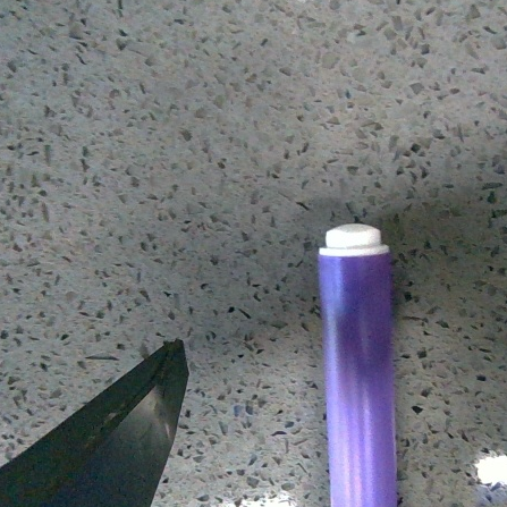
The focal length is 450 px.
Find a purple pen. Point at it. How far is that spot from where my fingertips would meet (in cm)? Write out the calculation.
Where the fingertips would meet: at (361, 360), depth ≈ 10.2 cm
Purple pen: at (356, 278), depth ≈ 9.9 cm
Forward = object depth - fingertip depth = 9.9 - 10.2 = -0.3 cm
Right of the fingertips ≈ -0.1 cm
Down from the fingertips ≈ -1.8 cm
Total distance = sqrt(forward^2 + right^2 + down^2) = sqrt((-0.3)^2 + (-0.1)^2 + (-1.8)^2) = 1.8 cm
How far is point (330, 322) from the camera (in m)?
0.102
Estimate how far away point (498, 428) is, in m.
0.112
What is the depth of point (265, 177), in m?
0.113
